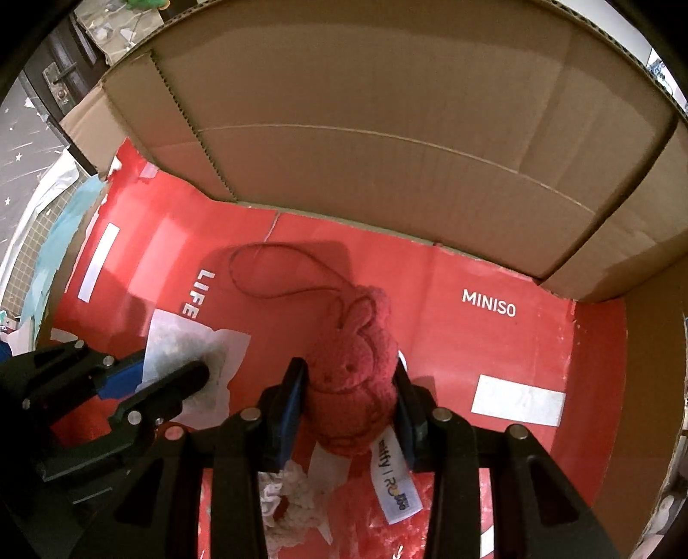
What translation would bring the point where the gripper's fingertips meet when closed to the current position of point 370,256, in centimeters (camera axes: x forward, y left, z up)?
(1.6, -1.3, 6.0)

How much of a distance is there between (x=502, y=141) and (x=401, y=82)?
41 millimetres

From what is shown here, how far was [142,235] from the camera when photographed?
14.1 centimetres

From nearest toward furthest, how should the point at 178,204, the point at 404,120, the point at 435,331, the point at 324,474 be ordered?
the point at 404,120 → the point at 324,474 → the point at 435,331 → the point at 178,204

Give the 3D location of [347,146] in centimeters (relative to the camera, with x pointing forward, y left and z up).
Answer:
(10.0, -0.1, 6.5)

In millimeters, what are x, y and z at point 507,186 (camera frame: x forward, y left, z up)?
(85, -66, 46)

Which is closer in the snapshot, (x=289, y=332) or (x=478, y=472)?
(x=478, y=472)

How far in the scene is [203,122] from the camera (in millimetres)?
101

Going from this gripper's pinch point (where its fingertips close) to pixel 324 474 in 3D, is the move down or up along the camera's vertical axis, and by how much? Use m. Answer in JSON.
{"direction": "down", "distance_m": 0.049}

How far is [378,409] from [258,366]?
0.235 feet

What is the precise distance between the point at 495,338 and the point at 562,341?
2.03 inches

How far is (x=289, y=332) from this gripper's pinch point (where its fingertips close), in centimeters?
3.6

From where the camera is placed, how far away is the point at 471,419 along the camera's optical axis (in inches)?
4.48

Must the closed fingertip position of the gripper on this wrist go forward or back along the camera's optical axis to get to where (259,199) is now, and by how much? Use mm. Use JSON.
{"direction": "forward", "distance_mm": 32}

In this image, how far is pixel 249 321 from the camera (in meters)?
0.140

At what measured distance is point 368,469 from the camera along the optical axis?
0.356ft

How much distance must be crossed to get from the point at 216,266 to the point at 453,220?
0.468 ft

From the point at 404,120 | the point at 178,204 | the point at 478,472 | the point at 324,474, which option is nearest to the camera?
the point at 478,472

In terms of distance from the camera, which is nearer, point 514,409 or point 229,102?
point 229,102

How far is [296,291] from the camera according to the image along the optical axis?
0.469 ft

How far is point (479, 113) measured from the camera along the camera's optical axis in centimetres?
6.3

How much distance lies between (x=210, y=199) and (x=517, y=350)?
0.751 feet

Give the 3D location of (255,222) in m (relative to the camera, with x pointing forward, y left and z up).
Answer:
(0.162, 0.058, 0.050)

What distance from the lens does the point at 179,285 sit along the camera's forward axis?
15.2 centimetres

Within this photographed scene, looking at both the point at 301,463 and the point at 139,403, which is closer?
the point at 139,403

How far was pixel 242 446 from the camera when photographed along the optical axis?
0.202ft

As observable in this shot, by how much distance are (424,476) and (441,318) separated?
0.083 m
